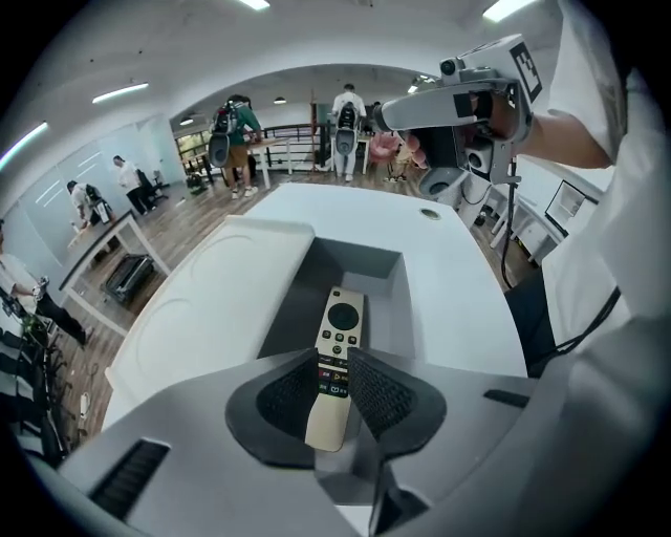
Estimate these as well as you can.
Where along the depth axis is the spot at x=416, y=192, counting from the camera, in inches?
I'd estimate 102.3 inches.
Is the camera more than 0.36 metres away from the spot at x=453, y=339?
no
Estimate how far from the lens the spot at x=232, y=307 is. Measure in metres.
It's 0.125 metres away.
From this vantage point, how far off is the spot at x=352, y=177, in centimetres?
It's roughly 289.7 centimetres from the lens.
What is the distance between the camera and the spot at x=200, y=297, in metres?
Around 0.129 metres.
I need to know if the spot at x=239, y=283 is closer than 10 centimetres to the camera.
no
